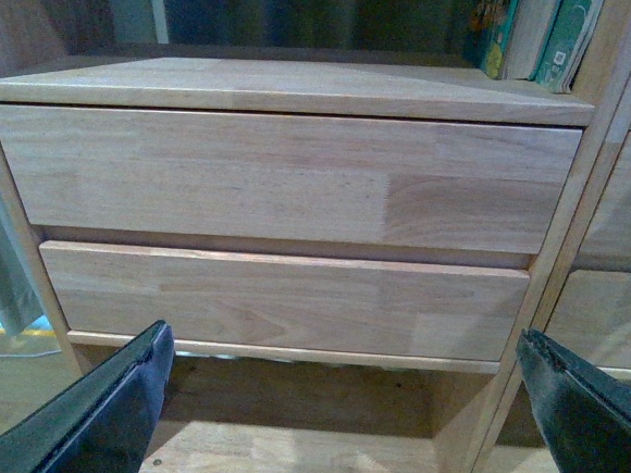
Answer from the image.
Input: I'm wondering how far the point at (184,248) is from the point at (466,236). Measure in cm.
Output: 30.7 centimetres
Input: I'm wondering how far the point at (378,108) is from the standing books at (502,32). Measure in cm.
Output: 18.5 centimetres
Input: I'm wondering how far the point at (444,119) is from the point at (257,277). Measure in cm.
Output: 25.5 centimetres
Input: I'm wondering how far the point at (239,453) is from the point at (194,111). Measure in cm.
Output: 65.1 centimetres
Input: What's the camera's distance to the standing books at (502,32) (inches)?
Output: About 18.0 inches from the camera.
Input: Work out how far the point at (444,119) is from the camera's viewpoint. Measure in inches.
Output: Estimated at 15.3 inches.
